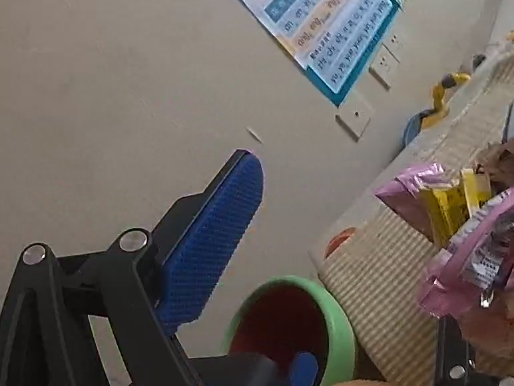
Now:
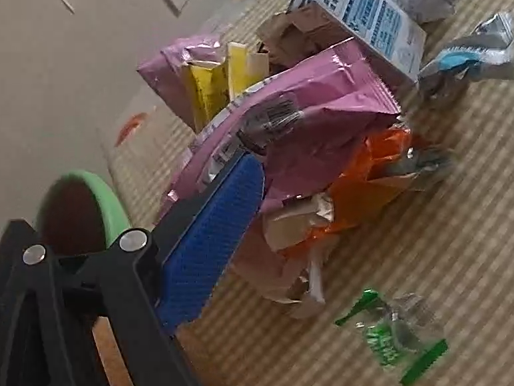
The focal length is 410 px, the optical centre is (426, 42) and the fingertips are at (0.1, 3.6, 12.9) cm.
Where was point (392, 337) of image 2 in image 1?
out of view
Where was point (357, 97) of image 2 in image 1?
out of view
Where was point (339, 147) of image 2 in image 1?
out of view
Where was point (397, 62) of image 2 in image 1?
out of view
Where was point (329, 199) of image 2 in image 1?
out of view
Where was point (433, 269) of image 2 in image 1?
out of view
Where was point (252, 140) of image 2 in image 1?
[499, 237]
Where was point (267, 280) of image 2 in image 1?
[496, 344]
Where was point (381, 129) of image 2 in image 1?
out of view
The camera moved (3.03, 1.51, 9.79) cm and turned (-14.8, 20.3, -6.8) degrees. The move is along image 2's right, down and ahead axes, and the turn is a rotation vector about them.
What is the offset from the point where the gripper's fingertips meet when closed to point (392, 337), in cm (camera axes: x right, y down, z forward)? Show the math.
In image 1: out of view, so can't triangulate
Depth ≈ 19.3 cm
Right of the camera ≈ -2.0 cm
Down from the camera ≈ 17.2 cm
From the fingertips = (right, down, depth) - fingertips = (-2.0, 17.2, 19.3) - (0.1, 3.6, 12.9) = (-2.1, 13.6, 6.4) cm
Between the fingers? no
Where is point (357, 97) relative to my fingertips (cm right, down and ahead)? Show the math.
In image 1: out of view, so can't triangulate
Depth ≈ 21.1 cm
Right of the camera = (x - centre x) * depth / focal length = (357 - 426) * 21.1 / 410 = -3.6 cm
Down from the camera = (y - centre y) * depth / focal length = (97 - 42) * 21.1 / 410 = 2.8 cm
From the fingertips = (right, down, depth) - fingertips = (-3.6, 2.8, 21.1) - (0.1, 3.6, 12.9) = (-3.7, -0.8, 8.2) cm
Between the fingers? no
